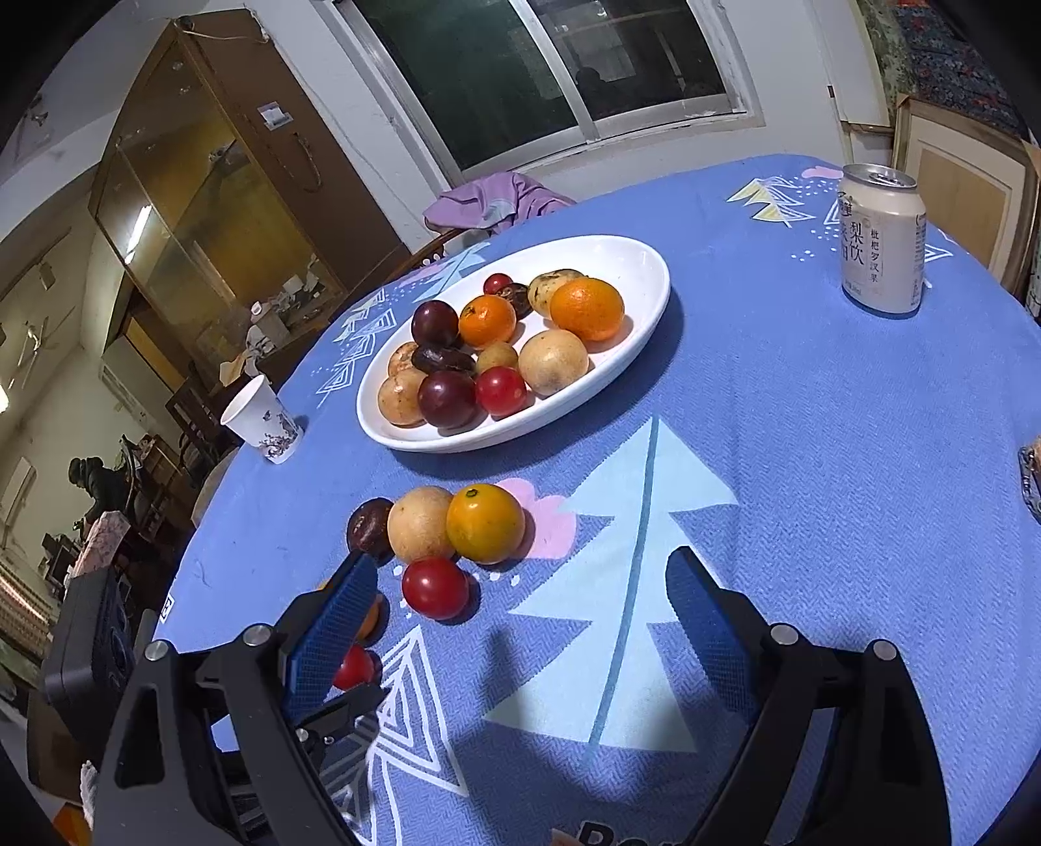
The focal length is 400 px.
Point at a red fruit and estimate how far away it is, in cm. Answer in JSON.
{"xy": [435, 589], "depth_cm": 16.7}
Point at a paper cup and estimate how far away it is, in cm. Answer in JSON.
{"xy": [254, 415], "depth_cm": 34.7}
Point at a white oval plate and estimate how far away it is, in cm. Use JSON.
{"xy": [626, 262], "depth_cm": 29.0}
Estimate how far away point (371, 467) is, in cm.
29.6
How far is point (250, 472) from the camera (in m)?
0.409
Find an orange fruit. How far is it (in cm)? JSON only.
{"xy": [587, 306], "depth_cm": 23.0}
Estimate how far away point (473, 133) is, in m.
1.143
